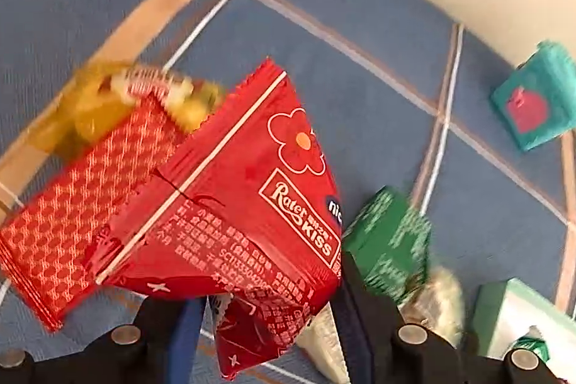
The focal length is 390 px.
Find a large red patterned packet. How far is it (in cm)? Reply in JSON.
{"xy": [239, 218], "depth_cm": 8.5}
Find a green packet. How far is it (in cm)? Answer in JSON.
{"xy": [386, 238], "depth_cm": 20.4}
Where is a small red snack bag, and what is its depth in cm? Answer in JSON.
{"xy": [39, 247], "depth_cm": 16.1}
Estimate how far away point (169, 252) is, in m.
0.08
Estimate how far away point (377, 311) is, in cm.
8.6
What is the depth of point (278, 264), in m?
0.09
